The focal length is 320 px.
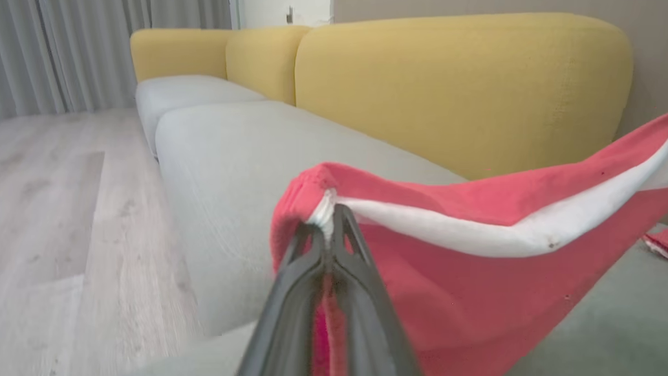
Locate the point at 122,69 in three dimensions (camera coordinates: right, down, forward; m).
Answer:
(-1.956, -1.098, 2.824)

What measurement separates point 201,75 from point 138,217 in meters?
1.449

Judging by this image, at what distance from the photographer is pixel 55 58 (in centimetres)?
253.2

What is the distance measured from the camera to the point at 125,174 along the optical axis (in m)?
1.491

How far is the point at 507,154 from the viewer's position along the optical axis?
0.665 metres

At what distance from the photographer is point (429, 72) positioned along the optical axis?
0.800m

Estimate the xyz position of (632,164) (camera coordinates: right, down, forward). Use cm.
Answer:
(18.9, -1.5, 19.8)

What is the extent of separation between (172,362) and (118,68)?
338.3cm

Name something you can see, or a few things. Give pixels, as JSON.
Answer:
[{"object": "soft red garment", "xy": [480, 292]}]

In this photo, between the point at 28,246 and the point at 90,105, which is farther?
the point at 90,105

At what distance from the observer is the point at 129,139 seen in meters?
1.989

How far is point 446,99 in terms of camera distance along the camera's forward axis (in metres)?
0.766

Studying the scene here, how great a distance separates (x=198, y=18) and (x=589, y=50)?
3330mm

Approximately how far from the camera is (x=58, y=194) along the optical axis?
1283mm

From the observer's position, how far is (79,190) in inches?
52.07

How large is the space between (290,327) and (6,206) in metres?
1.706

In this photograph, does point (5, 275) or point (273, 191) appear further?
point (5, 275)

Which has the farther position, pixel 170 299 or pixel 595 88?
pixel 170 299
